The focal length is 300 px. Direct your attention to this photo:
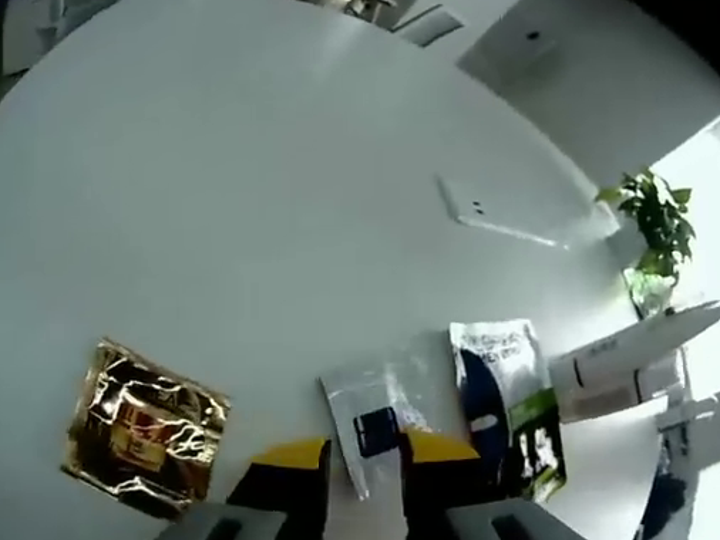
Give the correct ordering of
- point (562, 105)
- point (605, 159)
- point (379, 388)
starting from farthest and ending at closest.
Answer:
point (562, 105)
point (605, 159)
point (379, 388)

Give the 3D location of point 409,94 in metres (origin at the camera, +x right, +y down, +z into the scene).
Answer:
(0.062, -0.234, 0.348)

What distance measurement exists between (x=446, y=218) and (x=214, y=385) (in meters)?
0.205

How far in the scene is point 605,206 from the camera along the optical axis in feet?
3.468

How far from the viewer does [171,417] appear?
90 millimetres

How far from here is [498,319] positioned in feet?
0.694

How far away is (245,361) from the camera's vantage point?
0.383ft

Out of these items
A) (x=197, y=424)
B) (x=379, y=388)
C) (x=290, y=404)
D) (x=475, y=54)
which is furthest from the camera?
(x=475, y=54)

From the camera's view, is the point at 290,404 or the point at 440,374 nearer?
the point at 290,404

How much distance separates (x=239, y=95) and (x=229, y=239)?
0.137 meters

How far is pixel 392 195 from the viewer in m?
0.216

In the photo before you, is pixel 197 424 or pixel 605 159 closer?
pixel 197 424

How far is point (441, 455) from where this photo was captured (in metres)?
0.080

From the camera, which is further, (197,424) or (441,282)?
(441,282)

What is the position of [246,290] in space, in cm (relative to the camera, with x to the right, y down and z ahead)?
(-5.2, 0.9, 13.2)

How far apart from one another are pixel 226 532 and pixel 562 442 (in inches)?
10.61

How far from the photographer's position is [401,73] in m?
0.392

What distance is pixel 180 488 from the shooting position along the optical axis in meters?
0.077

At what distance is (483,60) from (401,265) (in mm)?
3380

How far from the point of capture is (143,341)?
99 millimetres

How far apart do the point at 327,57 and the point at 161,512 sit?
0.423m

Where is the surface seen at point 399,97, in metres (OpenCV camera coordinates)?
(0.046, -0.213, 0.326)

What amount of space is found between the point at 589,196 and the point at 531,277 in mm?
949
